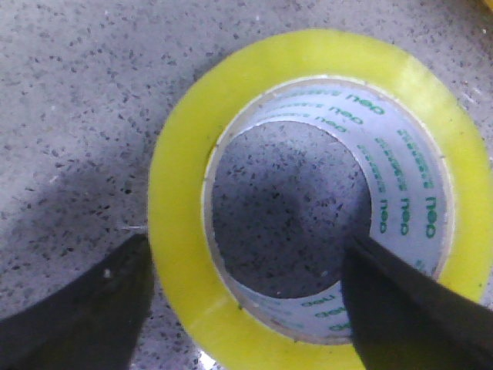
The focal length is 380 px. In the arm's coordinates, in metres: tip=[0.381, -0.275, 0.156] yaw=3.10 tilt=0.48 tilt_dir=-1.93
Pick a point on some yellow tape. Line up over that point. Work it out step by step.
Yellow tape: at (236, 339)
Going straight down, the gripper lands at: (231, 263)
Error right in the picture ~ -0.004 m
Error up in the picture ~ -0.012 m
Picture right, in the arm's axes = (cos(yaw), sin(yaw)) = (cos(3.10), sin(3.10)) = (-0.999, 0.042)
Picture up, in the arm's axes = (-sin(yaw), cos(yaw)) = (-0.042, -0.999)
Move = error right * picture right + error up * picture up = -0.004 * (-0.999, 0.042) + (-0.012) * (-0.042, -0.999) = (0.005, 0.012) m
New position = tip + move = (0.381, -0.275) + (0.005, 0.012) = (0.386, -0.263) m
Length of the move = sqrt(0.005**2 + 0.012**2) = 0.013 m
Lined up before moving (within 0.02 m)? 0.013 < 0.02, so yes
